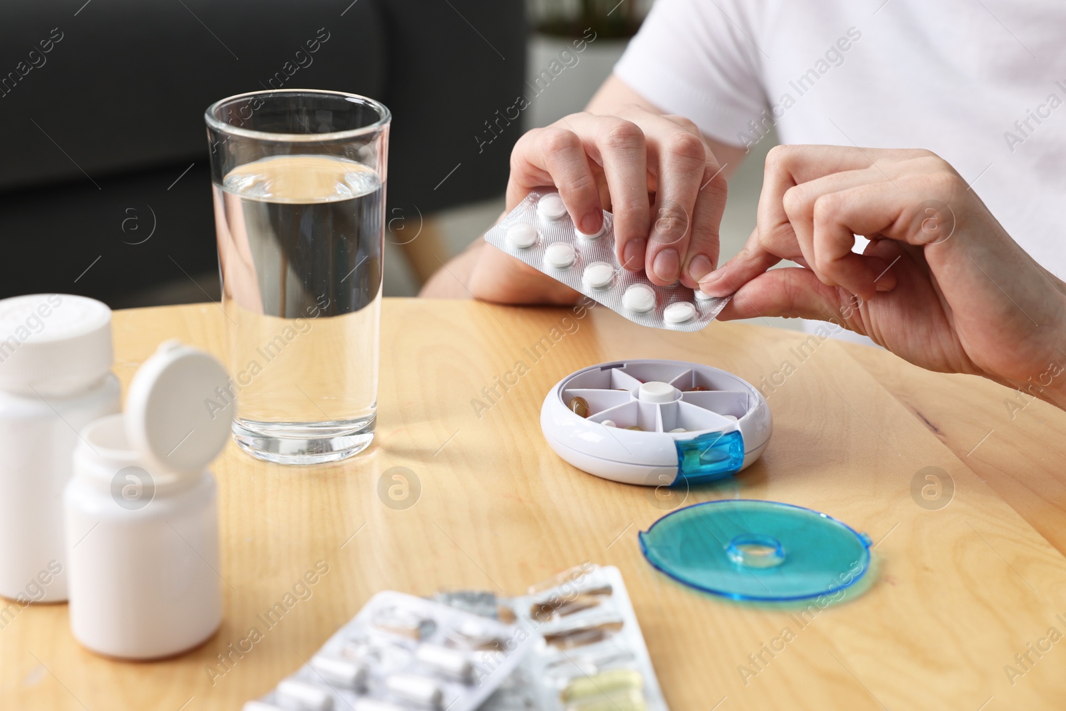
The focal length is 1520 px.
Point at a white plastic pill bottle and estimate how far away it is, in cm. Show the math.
Pixel: (150, 512)
Edge pixels: (127, 657), (176, 341)
Apparent size = sqrt((176 - 127)^2 + (657 - 341)^2) = 320 px
Physical size: about 9.5 cm
Depth = focal length * physical size / apparent size = 1520 * 9.5 / 320 = 45.1 cm
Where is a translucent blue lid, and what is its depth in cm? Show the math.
Pixel: (756, 550)
Edge pixels: (641, 542), (869, 559)
Apparent size = sqrt((869 - 641)^2 + (559 - 542)^2) = 229 px
Physical size: about 7.9 cm
Depth = focal length * physical size / apparent size = 1520 * 7.9 / 229 = 52.4 cm
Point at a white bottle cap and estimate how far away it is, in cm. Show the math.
Pixel: (179, 408)
Edge pixels: (177, 472), (182, 343)
Apparent size = sqrt((182 - 177)^2 + (472 - 343)^2) = 129 px
Physical size: about 3.8 cm
Depth = focal length * physical size / apparent size = 1520 * 3.8 / 129 = 44.8 cm
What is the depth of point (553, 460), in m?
0.593
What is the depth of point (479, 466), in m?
0.587
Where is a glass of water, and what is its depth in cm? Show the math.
Pixel: (302, 266)
Edge pixels: (296, 90), (305, 464)
Apparent size = sqrt((305 - 296)^2 + (464 - 90)^2) = 374 px
Physical size: about 14.1 cm
Depth = focal length * physical size / apparent size = 1520 * 14.1 / 374 = 57.3 cm
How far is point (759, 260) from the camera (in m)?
0.639
